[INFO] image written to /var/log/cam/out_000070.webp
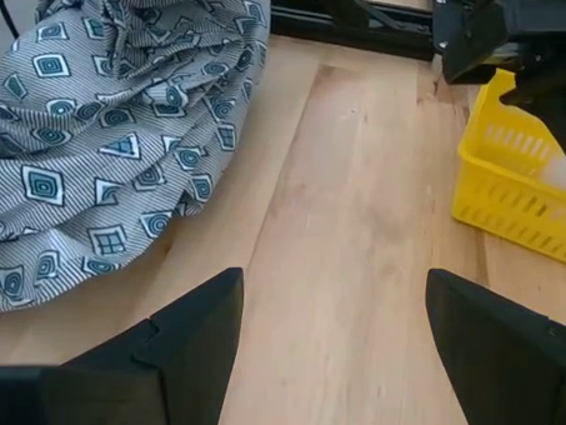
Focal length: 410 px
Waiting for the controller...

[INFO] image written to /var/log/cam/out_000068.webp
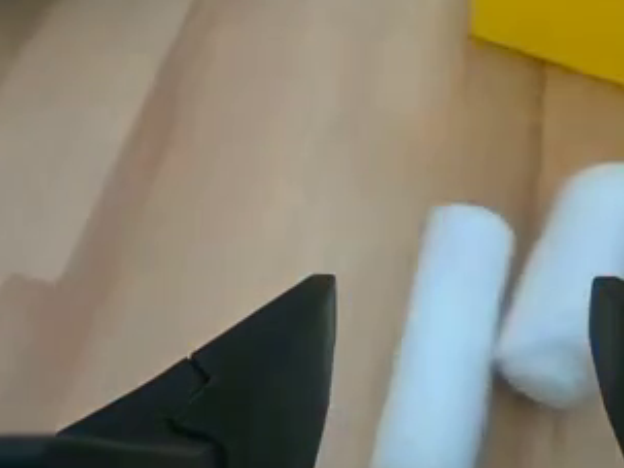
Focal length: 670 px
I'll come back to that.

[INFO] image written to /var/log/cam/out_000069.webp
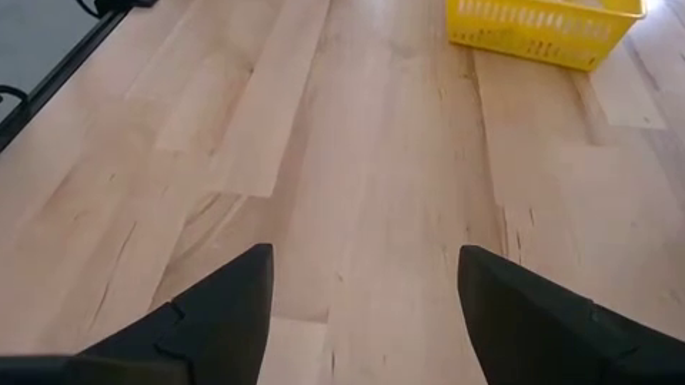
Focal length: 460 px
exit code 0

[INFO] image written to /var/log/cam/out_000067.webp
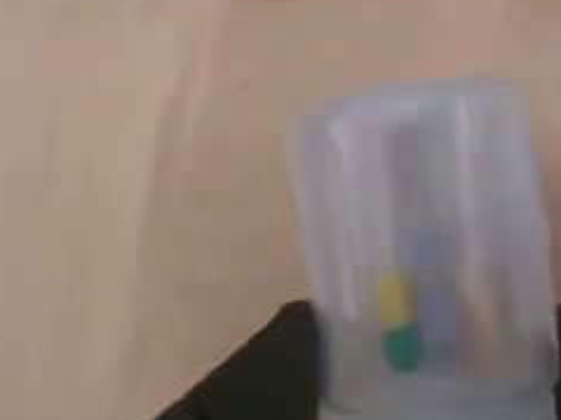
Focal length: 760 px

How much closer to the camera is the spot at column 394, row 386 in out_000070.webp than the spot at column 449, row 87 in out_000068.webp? 5.5 cm
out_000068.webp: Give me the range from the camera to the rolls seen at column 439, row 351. 17.8 cm
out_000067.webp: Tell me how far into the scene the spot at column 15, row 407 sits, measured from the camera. 13.7 cm
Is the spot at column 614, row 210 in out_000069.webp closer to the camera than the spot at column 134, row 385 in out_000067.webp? no
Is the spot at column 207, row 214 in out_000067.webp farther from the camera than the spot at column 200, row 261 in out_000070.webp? no
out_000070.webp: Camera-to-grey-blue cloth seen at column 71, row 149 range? 19.9 cm
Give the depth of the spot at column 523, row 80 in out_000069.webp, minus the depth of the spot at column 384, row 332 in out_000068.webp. 17.9 cm
